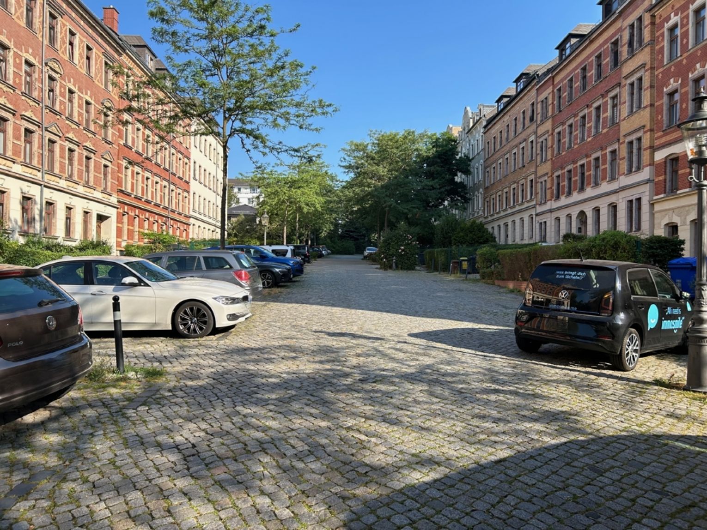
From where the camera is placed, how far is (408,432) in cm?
486

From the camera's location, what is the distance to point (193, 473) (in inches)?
156

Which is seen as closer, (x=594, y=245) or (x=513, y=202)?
(x=594, y=245)

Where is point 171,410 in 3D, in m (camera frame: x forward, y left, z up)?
(5.49, 1.86, -1.49)

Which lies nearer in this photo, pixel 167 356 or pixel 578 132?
pixel 167 356

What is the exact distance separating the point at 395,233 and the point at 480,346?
31.3 metres

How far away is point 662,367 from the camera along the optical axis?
26.3 feet

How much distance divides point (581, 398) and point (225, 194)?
51.6ft

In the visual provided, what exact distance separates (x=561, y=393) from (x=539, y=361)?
1902mm

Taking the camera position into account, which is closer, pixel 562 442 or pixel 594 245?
pixel 562 442

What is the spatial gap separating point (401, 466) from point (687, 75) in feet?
92.4

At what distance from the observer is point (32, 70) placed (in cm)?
2788

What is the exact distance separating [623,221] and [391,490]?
31862mm

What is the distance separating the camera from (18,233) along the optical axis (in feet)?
87.0

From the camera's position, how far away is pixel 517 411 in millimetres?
5547

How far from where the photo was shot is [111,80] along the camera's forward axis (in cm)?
2094

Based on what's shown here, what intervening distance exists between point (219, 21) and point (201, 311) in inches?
491

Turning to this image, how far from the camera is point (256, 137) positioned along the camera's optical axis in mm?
19344

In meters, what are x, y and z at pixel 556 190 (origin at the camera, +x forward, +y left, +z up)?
(41.72, -15.73, 5.74)

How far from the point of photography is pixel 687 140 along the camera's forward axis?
6863 mm

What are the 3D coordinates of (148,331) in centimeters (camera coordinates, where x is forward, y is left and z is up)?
(1051, 401, -130)

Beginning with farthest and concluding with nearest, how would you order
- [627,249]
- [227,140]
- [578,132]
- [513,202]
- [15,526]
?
[513,202]
[578,132]
[227,140]
[627,249]
[15,526]

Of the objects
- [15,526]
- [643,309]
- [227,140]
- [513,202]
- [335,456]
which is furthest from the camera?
[513,202]
